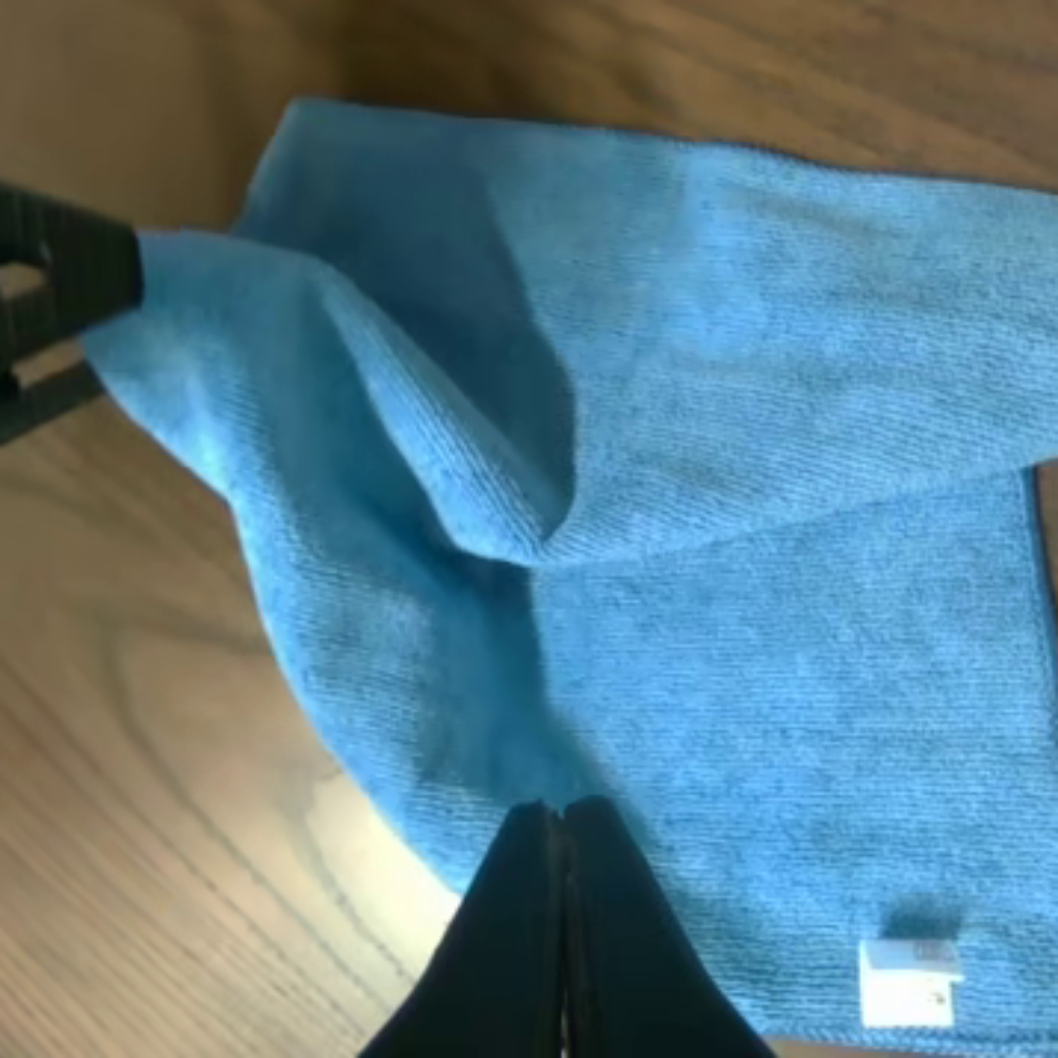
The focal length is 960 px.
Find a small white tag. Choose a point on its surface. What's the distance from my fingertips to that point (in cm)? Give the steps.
Where the fingertips would meet: at (547, 873), depth ≈ 9.5 cm
Small white tag: at (908, 973), depth ≈ 23.1 cm
Forward = object depth - fingertip depth = 23.1 - 9.5 = 13.6 cm
Right of the fingertips ≈ 8.7 cm
Down from the fingertips ≈ 7.5 cm
Total distance = sqrt(forward^2 + right^2 + down^2) = sqrt(13.6^2 + 8.7^2 + 7.5^2) = 17.8 cm
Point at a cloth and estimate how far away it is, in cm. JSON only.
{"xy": [613, 394], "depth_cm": 26.9}
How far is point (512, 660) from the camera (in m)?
0.274
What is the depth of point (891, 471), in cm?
23.4
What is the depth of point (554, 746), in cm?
26.9
